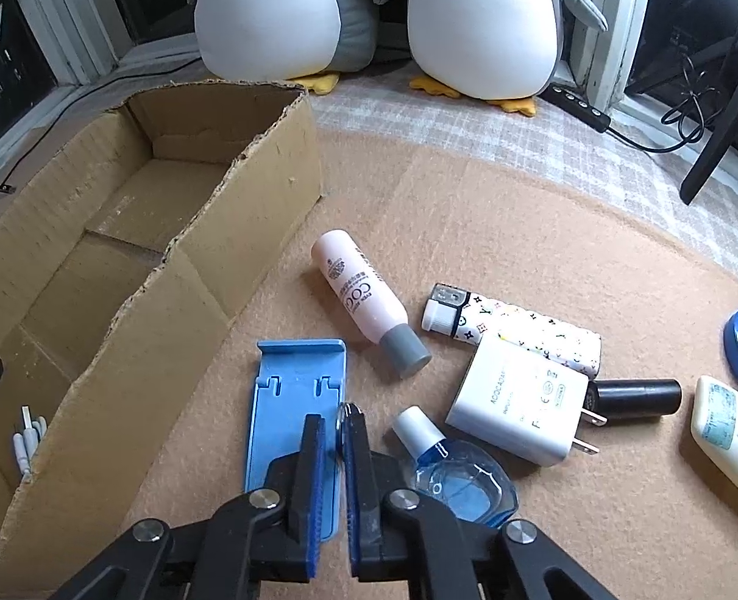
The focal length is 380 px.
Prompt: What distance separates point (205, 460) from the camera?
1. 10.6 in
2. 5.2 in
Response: 2. 5.2 in

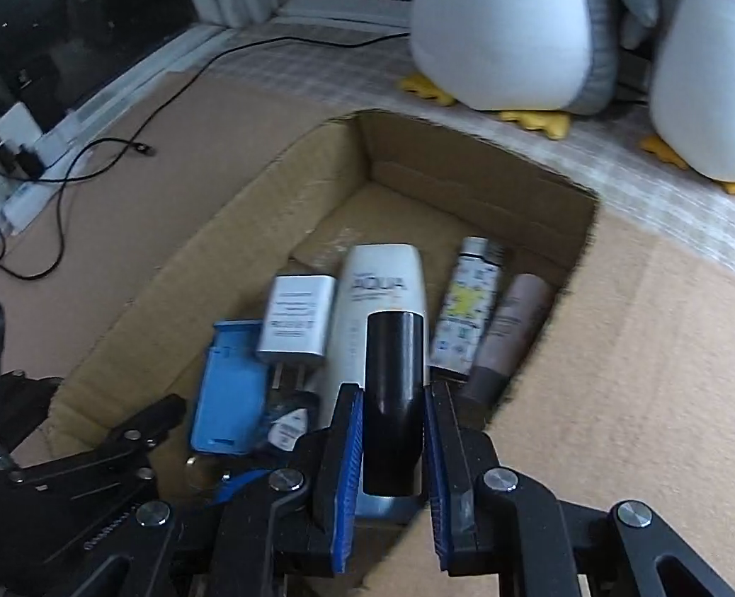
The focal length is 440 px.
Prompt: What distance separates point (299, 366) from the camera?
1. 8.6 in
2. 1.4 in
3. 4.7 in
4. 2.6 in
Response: 1. 8.6 in

